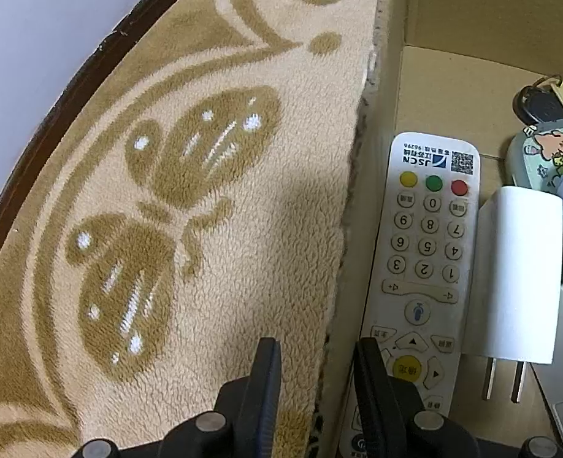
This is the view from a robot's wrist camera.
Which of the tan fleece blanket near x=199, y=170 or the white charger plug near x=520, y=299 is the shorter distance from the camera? white charger plug
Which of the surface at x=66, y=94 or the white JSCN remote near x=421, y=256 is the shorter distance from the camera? white JSCN remote near x=421, y=256
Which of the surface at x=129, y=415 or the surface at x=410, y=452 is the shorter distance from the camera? surface at x=410, y=452
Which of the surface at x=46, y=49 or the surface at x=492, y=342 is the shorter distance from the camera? surface at x=492, y=342
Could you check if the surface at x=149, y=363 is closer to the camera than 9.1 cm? no
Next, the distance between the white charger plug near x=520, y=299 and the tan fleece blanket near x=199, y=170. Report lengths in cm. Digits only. 18.7
